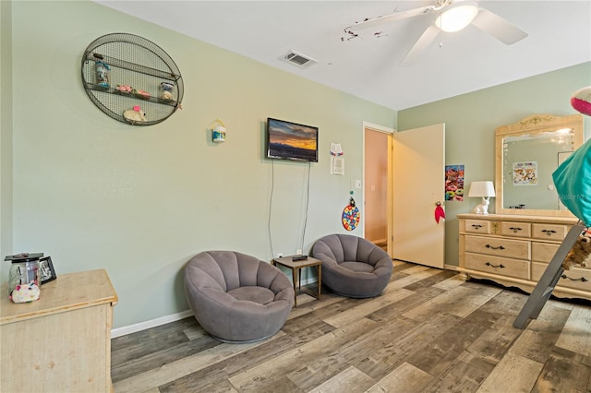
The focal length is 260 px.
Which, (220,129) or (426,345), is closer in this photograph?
(426,345)

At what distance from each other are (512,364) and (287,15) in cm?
322

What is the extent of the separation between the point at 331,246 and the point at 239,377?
211 cm

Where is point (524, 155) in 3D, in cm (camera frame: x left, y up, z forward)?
(-309, 55, 356)

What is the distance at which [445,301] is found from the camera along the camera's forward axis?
2977 millimetres

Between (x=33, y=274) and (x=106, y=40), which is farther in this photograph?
(x=106, y=40)

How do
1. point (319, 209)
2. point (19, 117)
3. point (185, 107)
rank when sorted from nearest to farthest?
point (19, 117) < point (185, 107) < point (319, 209)

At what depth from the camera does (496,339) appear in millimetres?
2199

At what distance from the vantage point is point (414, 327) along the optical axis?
2.41 m

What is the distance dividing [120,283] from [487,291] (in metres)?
4.02

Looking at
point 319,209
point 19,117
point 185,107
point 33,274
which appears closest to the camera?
point 33,274

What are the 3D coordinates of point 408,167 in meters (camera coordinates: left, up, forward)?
(-1.97, 0.51, 4.59)

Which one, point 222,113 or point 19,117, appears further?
point 222,113

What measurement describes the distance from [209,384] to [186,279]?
866mm

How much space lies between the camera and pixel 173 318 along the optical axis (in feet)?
8.23

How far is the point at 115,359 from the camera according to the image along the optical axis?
6.34 feet

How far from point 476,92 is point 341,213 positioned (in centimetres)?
273

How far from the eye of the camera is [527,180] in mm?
3525

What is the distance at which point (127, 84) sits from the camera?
88.6 inches

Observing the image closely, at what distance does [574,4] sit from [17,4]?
4244 mm

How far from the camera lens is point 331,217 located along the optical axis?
3.86 m

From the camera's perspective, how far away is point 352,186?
414 cm

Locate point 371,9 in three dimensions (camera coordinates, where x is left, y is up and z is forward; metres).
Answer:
(-0.64, 1.57, 2.21)
